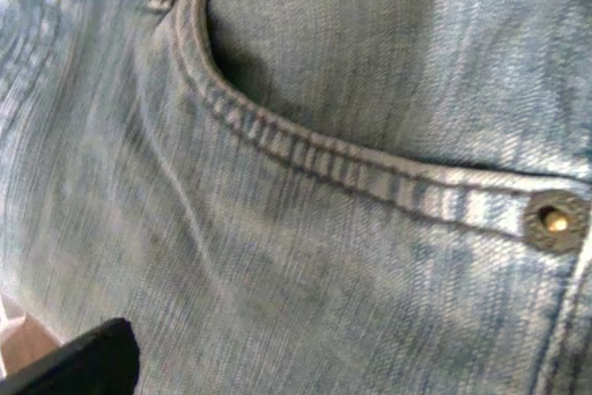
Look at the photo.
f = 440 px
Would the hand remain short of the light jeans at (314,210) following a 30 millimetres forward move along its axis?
No
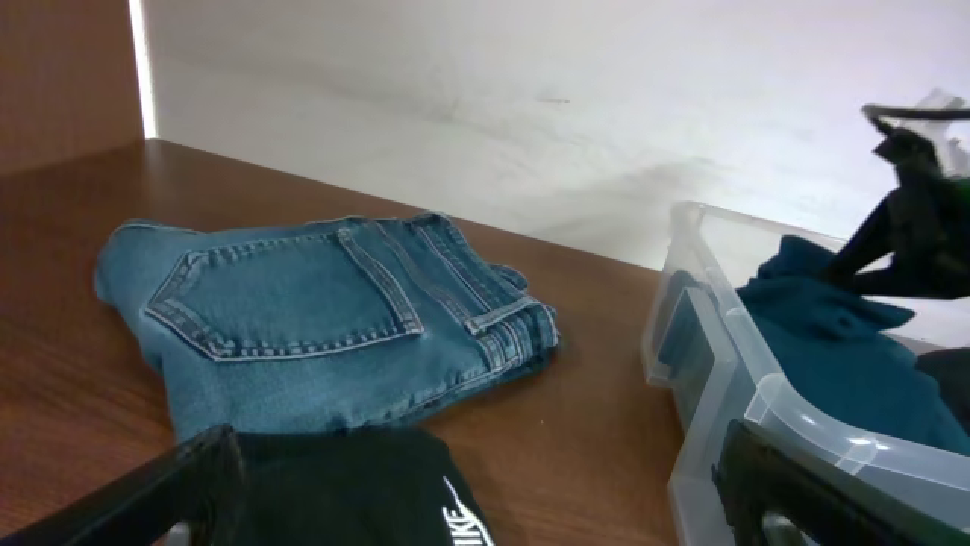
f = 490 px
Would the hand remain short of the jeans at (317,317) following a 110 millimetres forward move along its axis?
Yes
